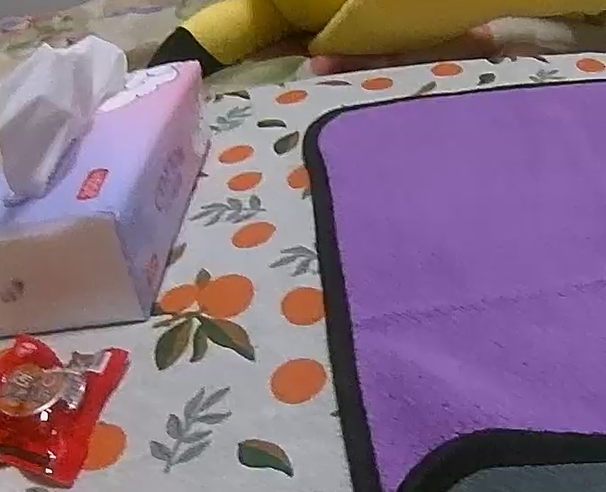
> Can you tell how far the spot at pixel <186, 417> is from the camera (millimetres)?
234mm.
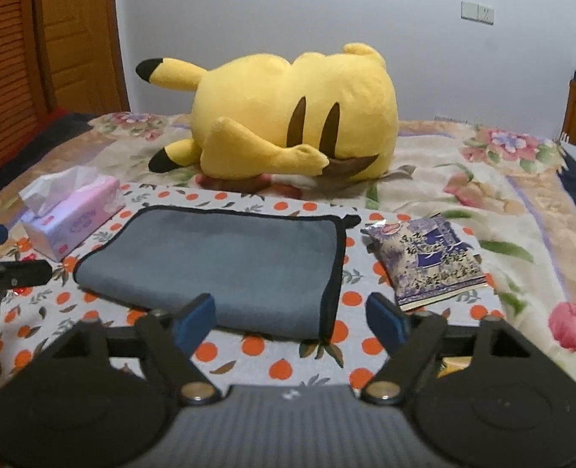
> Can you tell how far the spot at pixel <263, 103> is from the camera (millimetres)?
495mm.
